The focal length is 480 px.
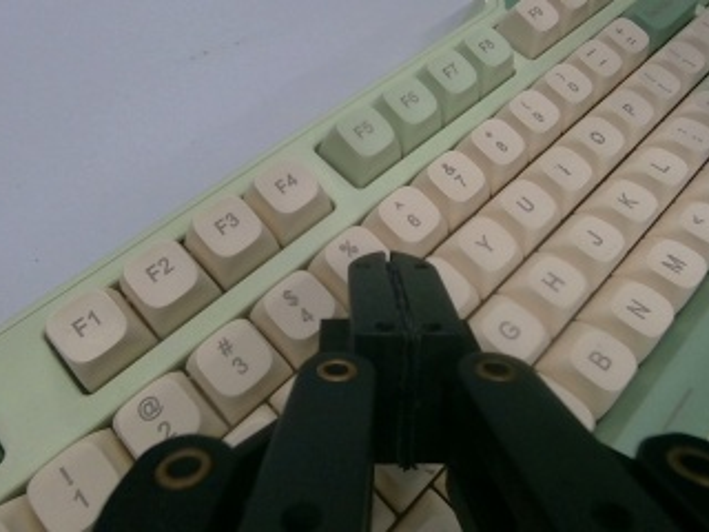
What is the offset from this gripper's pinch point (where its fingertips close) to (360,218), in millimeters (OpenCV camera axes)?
(-5, -20, 19)

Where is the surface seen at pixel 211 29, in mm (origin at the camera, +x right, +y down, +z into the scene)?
(-66, -108, 216)

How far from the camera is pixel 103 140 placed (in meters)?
0.179

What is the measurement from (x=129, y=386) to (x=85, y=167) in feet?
0.343

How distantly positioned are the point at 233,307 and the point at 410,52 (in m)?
0.154

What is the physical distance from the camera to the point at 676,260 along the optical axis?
0.129 m

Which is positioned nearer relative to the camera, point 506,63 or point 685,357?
point 685,357

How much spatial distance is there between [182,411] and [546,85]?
0.467 ft

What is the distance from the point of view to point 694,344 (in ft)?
0.389

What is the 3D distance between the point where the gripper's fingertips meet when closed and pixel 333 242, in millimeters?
18

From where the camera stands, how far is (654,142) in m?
0.152

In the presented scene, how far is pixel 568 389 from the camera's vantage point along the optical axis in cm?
11.0

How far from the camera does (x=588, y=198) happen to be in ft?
0.471

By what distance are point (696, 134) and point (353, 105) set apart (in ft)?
0.355

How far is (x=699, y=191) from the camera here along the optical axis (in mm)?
144

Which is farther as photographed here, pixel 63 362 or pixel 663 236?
pixel 663 236

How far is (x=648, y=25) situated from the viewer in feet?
0.576

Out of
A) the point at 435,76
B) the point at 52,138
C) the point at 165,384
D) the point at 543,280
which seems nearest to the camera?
the point at 165,384

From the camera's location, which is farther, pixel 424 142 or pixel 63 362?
pixel 424 142

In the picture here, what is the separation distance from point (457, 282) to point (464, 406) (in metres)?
0.055

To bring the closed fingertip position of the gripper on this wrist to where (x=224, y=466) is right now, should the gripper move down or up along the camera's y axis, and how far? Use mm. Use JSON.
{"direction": "down", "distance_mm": 18}

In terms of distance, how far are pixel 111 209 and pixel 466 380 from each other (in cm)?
14.3

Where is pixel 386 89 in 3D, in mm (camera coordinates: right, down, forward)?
(9, -53, 144)

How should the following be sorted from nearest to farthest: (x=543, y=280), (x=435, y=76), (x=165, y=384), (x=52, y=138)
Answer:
(x=165, y=384) < (x=543, y=280) < (x=435, y=76) < (x=52, y=138)

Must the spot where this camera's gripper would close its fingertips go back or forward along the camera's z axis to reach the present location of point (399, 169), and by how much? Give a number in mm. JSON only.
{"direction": "forward", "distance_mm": 28}

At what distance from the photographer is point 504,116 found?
0.487 ft

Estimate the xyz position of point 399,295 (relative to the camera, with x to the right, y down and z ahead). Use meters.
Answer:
(0.008, 0.005, 0.087)
